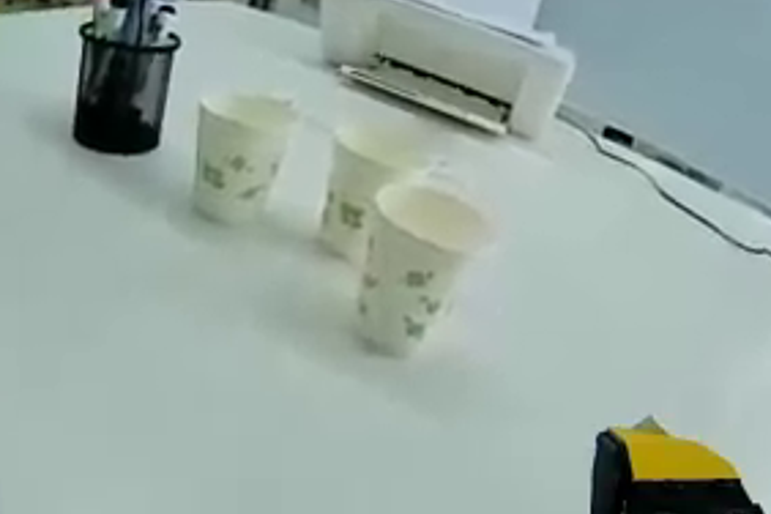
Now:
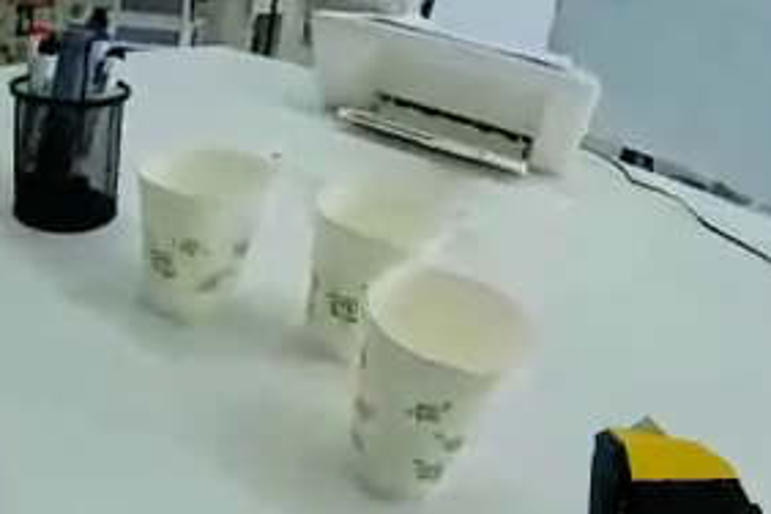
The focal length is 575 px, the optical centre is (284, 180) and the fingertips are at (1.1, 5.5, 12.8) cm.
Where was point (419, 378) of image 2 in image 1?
[411, 257]
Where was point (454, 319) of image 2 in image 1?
[439, 216]
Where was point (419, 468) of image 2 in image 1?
[408, 326]
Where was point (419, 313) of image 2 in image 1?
[414, 209]
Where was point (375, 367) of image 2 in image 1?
[380, 250]
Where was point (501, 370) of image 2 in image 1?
[471, 250]
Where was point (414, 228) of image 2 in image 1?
[407, 158]
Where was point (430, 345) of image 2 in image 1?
[420, 228]
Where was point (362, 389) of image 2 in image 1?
[368, 269]
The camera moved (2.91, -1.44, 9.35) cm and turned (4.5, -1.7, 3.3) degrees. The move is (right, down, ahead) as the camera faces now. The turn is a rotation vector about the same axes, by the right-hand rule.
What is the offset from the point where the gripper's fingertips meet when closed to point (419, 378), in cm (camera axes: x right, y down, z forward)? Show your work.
Same point in image 1: (411, 257)
Lens distortion: too large to triangulate
Estimated depth ≈ 19.1 cm
Right of the camera ≈ 4.8 cm
Down from the camera ≈ 7.0 cm
From the fingertips = (right, down, depth) - fingertips = (4.8, 7.0, 19.1) - (1.1, 5.5, 12.8) = (3.7, 1.5, 6.3) cm
Between the fingers? no
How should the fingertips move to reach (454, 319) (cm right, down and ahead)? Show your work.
Same point in image 1: (439, 216)
Lens distortion: too large to triangulate
Estimated depth ≈ 22.4 cm
Right of the camera ≈ 7.0 cm
Down from the camera ≈ 5.7 cm
From the fingertips = (right, down, depth) - fingertips = (7.0, 5.7, 22.4) - (1.1, 5.5, 12.8) = (5.9, 0.2, 9.6) cm
Between the fingers? no
